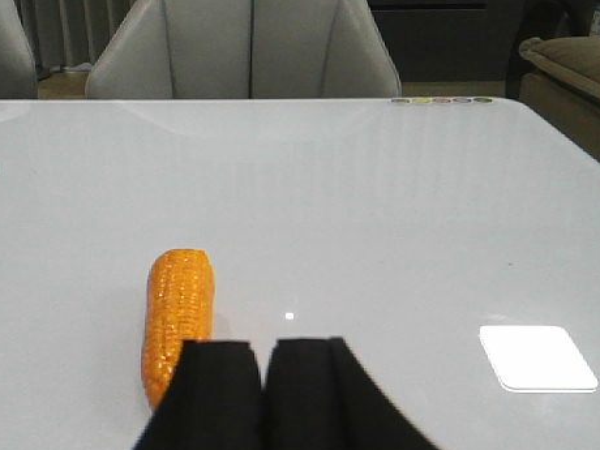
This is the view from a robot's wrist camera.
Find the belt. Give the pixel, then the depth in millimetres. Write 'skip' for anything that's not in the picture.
skip
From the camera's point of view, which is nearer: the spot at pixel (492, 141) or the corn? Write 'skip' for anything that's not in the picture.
The corn.
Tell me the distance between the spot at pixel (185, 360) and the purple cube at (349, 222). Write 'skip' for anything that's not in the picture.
skip
